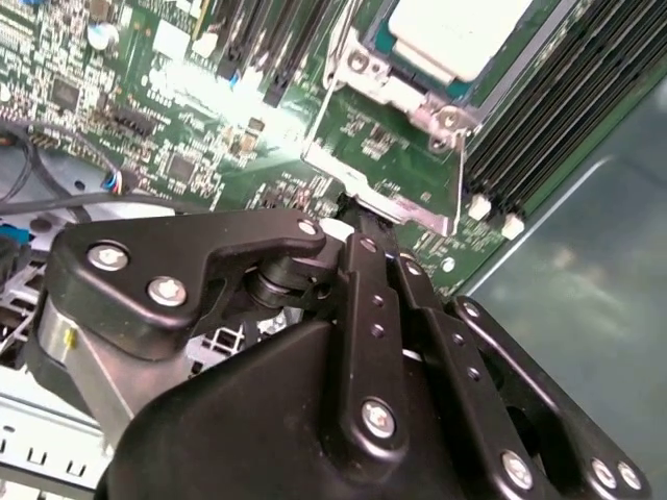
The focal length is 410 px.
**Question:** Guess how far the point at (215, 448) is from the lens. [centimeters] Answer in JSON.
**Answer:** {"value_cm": 5.6}

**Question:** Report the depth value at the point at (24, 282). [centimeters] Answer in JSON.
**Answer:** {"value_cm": 21.1}

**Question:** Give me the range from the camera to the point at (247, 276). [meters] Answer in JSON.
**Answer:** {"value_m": 0.113}

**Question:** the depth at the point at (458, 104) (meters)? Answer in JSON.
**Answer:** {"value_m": 0.179}

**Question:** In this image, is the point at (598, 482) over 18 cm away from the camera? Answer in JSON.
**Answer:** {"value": false}

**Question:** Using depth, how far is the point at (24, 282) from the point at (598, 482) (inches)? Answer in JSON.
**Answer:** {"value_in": 9.8}

